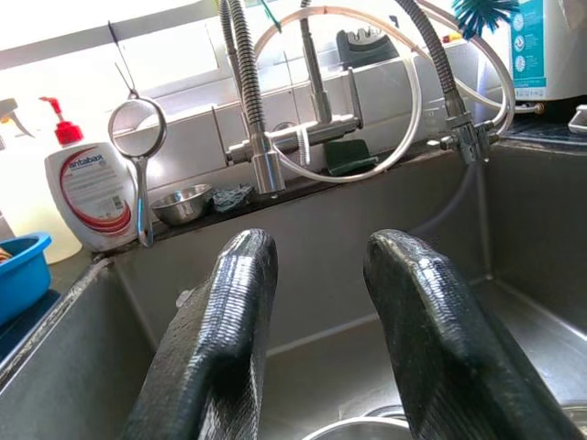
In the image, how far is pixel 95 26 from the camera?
46.1 cm

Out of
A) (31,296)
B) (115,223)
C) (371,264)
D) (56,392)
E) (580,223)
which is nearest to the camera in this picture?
(371,264)

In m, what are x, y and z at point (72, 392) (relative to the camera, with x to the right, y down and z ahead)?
(-0.190, 0.150, 0.308)

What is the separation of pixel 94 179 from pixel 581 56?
0.59 m

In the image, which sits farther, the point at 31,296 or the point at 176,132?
the point at 176,132

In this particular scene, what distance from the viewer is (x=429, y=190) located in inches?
20.24

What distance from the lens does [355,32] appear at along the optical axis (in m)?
0.55

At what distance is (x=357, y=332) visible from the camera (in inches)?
21.41

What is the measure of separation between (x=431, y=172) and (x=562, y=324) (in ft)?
0.81

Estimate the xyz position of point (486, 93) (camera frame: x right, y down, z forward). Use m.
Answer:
(0.278, -0.181, 0.527)

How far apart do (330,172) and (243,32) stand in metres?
0.24

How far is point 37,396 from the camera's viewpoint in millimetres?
269

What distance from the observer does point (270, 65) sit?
0.51 m

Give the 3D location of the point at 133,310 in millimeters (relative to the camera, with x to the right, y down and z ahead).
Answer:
(-211, 121, 471)

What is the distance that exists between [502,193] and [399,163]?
0.468ft

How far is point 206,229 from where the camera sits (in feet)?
1.54

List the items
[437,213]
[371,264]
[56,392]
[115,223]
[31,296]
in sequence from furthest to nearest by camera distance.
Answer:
[437,213] > [115,223] > [31,296] > [56,392] > [371,264]

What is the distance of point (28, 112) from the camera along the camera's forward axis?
43.5cm

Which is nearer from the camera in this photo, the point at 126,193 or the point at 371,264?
the point at 371,264

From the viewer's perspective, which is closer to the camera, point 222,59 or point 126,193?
point 126,193

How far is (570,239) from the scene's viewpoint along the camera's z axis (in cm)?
40.3

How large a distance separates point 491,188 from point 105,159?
510 mm

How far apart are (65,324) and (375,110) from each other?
46.0 centimetres
